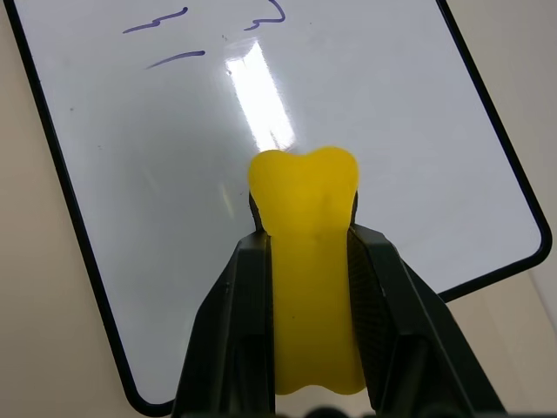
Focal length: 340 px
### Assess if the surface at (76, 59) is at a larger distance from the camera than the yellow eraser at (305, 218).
Yes.

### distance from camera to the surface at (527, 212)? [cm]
Approximately 18 centimeters.

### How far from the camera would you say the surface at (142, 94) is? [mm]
Depth: 179 millimeters.

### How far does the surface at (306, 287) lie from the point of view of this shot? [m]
About 0.09 meters.

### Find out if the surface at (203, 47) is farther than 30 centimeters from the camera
No.

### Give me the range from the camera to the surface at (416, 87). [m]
It's 0.19 meters away.

